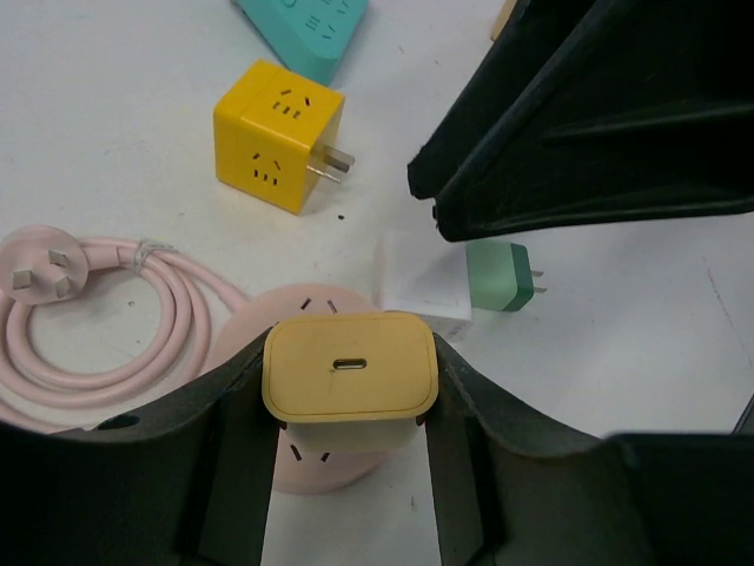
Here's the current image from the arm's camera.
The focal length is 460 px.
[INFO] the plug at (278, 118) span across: 3.4 inches
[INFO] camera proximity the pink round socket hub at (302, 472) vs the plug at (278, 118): the pink round socket hub
